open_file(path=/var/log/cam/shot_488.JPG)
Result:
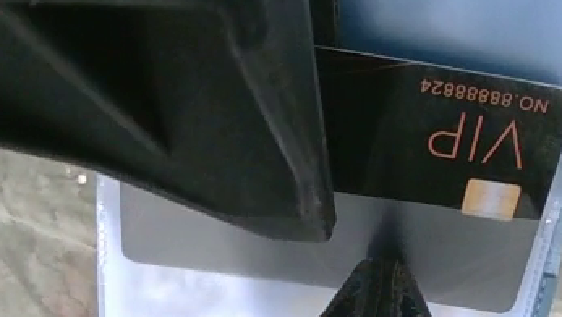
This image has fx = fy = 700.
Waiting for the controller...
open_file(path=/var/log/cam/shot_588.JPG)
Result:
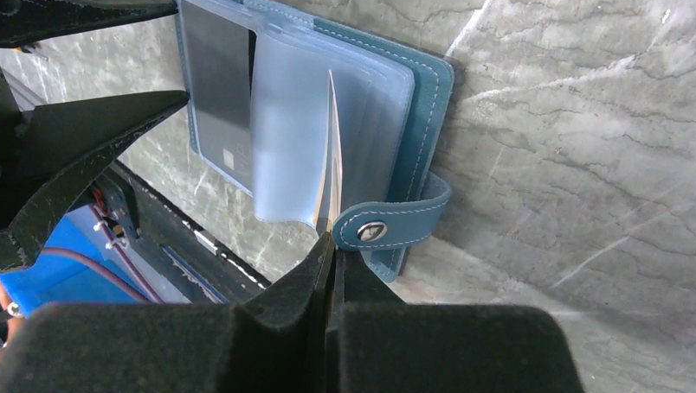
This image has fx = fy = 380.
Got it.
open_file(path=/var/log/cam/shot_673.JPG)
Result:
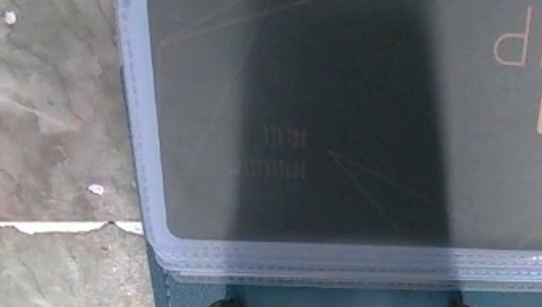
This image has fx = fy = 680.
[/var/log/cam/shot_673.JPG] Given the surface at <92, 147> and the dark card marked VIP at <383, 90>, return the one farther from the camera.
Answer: The surface at <92, 147>.
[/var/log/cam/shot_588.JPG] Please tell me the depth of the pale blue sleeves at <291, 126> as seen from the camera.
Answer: 0.155 m.
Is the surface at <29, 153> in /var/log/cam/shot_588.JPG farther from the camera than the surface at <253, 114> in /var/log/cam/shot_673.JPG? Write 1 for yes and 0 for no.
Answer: 1
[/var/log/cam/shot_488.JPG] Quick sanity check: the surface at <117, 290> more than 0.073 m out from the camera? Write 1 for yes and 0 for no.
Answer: 1
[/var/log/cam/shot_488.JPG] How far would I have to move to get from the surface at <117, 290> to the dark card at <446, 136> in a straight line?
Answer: 0.081 m.
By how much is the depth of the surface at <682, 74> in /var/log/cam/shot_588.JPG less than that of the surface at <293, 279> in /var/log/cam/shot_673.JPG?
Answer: 0.053 m.
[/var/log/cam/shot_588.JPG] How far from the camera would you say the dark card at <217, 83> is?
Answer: 0.179 m.
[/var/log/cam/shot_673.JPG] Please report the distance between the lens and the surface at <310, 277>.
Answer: 0.136 m.
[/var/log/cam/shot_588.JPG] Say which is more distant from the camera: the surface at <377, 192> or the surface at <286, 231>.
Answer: The surface at <286, 231>.
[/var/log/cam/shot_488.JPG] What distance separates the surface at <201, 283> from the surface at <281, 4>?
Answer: 0.099 m.
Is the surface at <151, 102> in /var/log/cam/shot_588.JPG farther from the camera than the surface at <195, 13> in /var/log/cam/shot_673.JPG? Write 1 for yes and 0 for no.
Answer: 1
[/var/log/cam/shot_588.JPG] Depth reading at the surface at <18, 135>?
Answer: 0.174 m.
